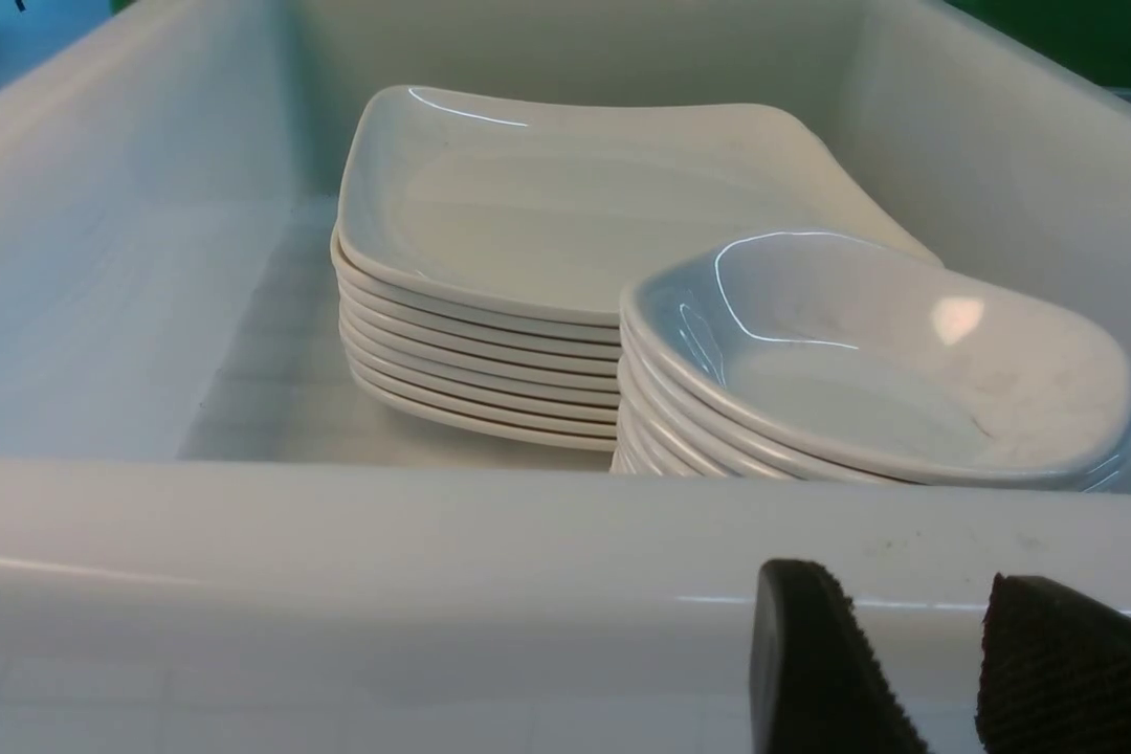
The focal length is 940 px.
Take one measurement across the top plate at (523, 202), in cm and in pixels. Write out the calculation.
Actual size: about 23.4 cm
Edges: (340, 197), (900, 227)
Size in the image = sqrt((900 - 340)^2 + (227 - 197)^2) = 561 px
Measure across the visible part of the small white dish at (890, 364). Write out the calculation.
Actual size: about 12.9 cm
Edges: (642, 282), (1117, 442)
Size in the image = sqrt((1117 - 642)^2 + (442 - 282)^2) = 501 px
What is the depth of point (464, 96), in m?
0.510
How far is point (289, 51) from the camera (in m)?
0.543
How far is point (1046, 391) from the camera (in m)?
0.252
